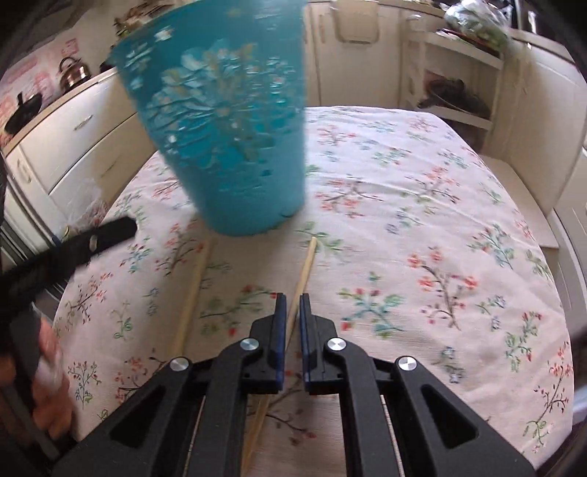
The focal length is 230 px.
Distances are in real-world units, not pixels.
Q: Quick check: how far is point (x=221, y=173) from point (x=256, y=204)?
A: Approximately 0.035 m.
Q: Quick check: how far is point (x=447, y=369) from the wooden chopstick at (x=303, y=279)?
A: Approximately 0.105 m.
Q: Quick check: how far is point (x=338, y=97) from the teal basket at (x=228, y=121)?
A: Approximately 0.992 m.
